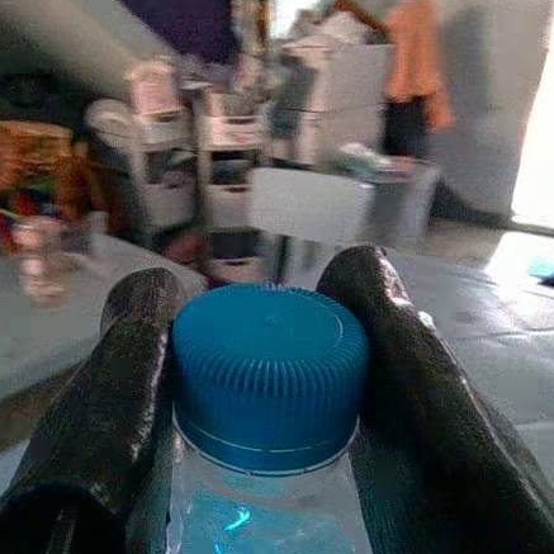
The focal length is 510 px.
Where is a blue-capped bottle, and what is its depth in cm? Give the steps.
Position in the image: (270, 358)
Endpoints: (179, 432), (351, 432)
Size in the image = 351 - 179 = 172 px
Real size ≈ 2.5 cm
Depth = focal length × real size / size in the image = 510 × 2.5 / 172 = 7.4 cm
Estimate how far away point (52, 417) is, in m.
0.062
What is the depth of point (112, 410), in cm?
6.0
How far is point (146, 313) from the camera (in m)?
0.079
